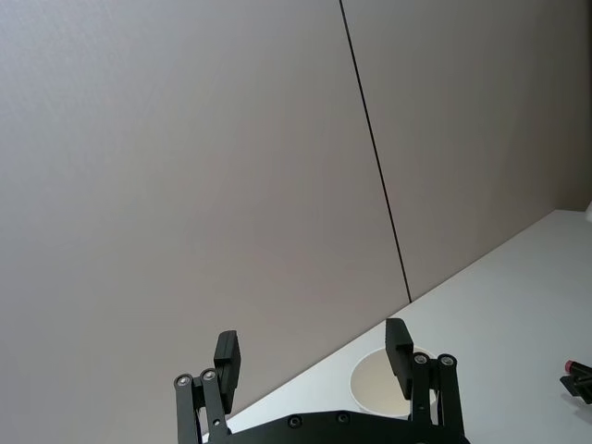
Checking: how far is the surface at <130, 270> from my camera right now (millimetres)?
Approximately 452 millimetres.

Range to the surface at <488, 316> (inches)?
Depth: 22.0 inches.

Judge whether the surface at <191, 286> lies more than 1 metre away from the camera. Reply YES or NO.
NO.

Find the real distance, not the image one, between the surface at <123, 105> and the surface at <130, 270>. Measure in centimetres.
About 19.7 centimetres.

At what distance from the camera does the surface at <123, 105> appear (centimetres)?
I'd estimate 41.7 centimetres.

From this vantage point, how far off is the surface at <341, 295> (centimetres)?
Roughly 61.0 centimetres from the viewpoint.

